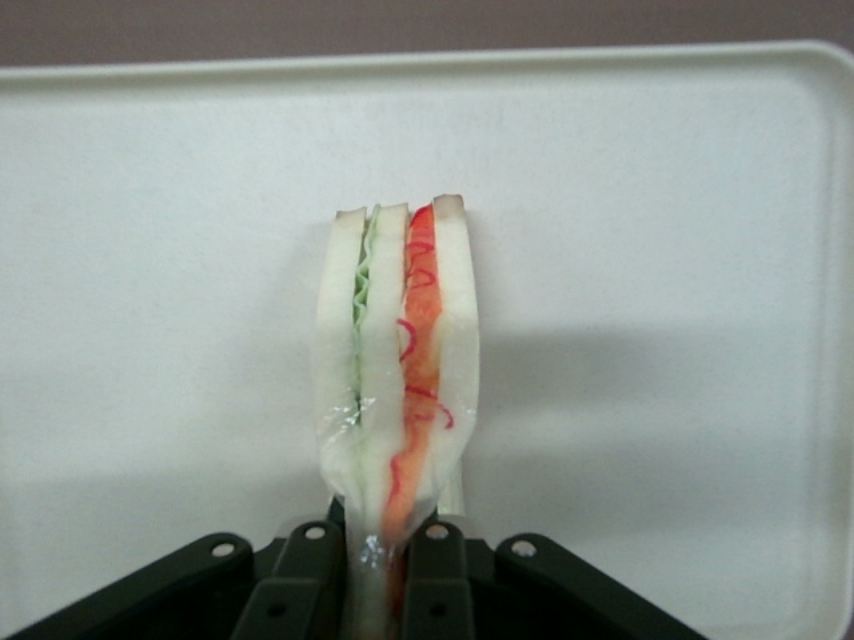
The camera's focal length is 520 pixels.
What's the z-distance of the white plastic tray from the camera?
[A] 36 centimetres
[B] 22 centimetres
[B]
